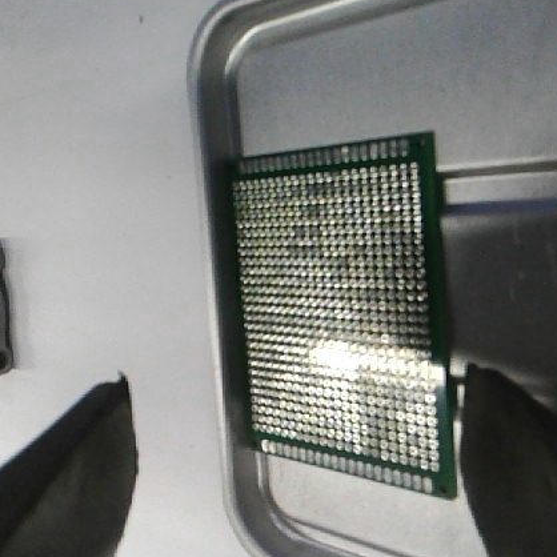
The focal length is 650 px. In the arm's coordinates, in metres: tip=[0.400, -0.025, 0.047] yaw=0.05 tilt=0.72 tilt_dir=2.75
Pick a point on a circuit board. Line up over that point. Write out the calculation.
Circuit board: pixel (339, 235)
Going straight down, the gripper lands at: (405, 377)
Error right in the picture ≈ -0.016 m
Error up in the picture ≈ 0.031 m
Picture right, in the arm's axes = (cos(yaw), sin(yaw)) = (cos(0.05), sin(0.05)) = (0.999, 0.050)
Picture up, in the arm's axes = (-sin(yaw), cos(yaw)) = (-0.050, 0.999)
Move = error right * picture right + error up * picture up = -0.016 * (0.999, 0.050) + 0.031 * (-0.050, 0.999) = (-0.018, 0.030) m
New position = tip + move = (0.400, -0.025) + (-0.018, 0.030) = (0.382, 0.005) m
Length of the move = sqrt((-0.018)^2 + 0.030^2) = 0.035 m
Lined up before moving (within 0.02 m)? 0.035 >= 0.02, so no
